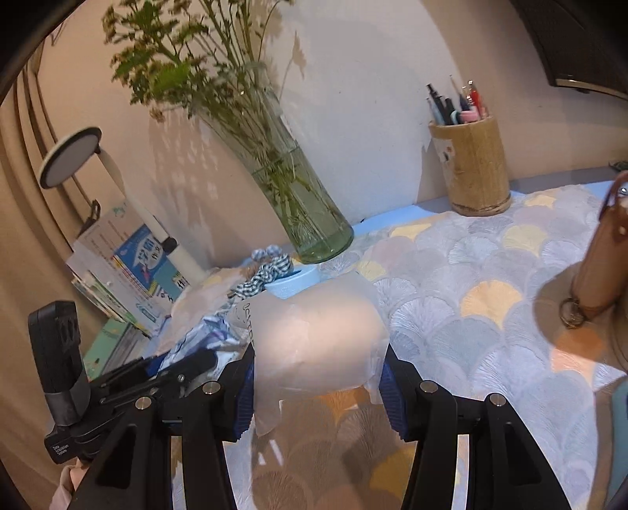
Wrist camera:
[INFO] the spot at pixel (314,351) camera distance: 102 millimetres.
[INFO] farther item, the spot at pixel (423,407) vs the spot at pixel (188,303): The spot at pixel (188,303).
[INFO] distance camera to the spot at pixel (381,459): 125 millimetres.
